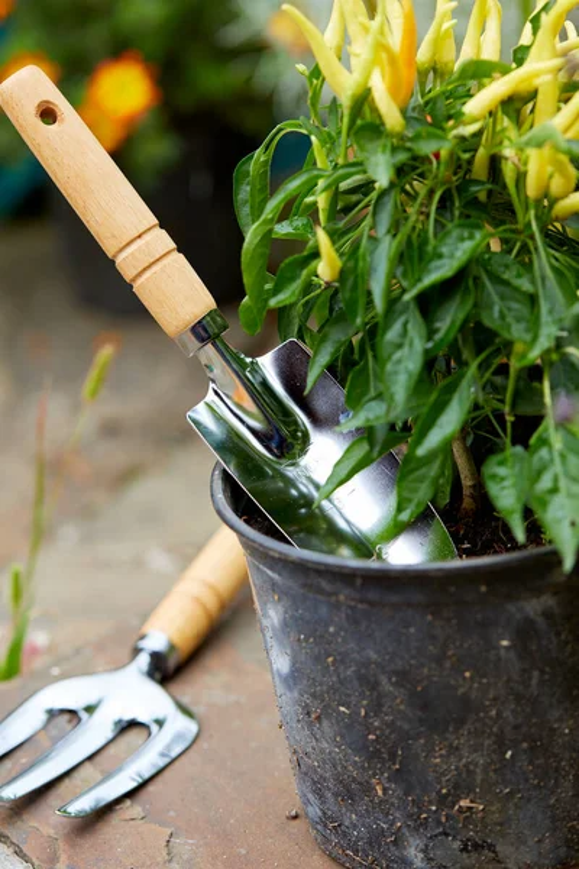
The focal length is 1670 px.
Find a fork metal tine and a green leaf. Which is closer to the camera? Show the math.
Fork metal tine: pixel (138, 765), depth ≈ 79.8 cm
Green leaf: pixel (264, 242), depth ≈ 65.5 cm
Compare the depths: 65.5 < 79.8
Closer to the camera: green leaf
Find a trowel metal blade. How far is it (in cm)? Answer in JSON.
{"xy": [311, 471], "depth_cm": 72.6}
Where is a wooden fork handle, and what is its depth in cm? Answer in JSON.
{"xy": [200, 594], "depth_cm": 90.5}
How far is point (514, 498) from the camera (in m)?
0.60
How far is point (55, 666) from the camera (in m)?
0.91
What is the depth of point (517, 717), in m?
0.66
